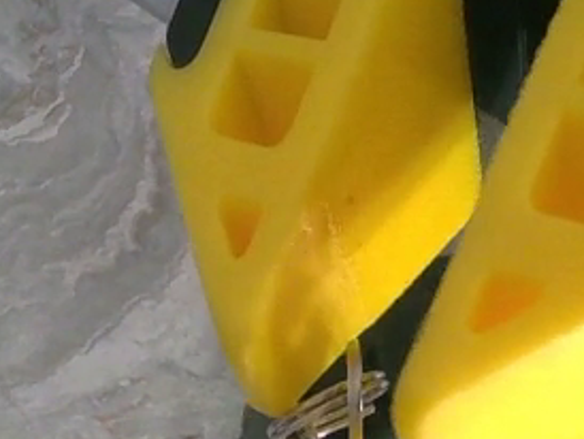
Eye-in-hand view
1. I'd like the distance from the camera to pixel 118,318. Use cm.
Approximately 46 cm
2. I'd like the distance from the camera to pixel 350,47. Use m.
Approximately 0.09 m
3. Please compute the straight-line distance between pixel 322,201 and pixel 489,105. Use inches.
Approximately 2 in
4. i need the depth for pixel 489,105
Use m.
Approximately 0.13 m
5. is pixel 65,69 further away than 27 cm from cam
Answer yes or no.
Yes
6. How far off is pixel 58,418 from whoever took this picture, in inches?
Approximately 16 in
